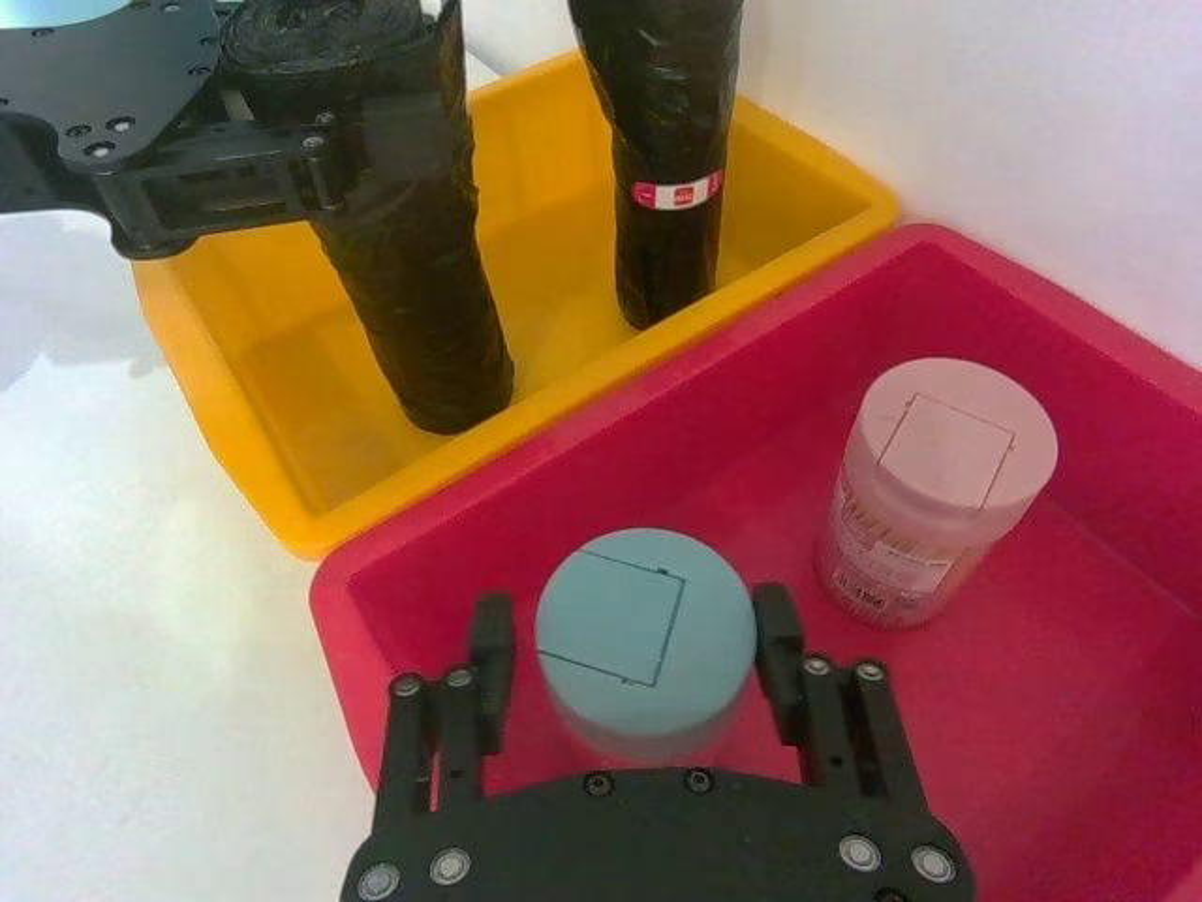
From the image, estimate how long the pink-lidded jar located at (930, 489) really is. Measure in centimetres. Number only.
8.5
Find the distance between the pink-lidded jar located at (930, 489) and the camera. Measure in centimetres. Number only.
18.1
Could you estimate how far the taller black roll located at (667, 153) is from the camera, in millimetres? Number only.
249
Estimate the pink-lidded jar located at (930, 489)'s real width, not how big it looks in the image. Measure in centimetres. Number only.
4.7
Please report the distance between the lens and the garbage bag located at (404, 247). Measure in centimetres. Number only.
21.5
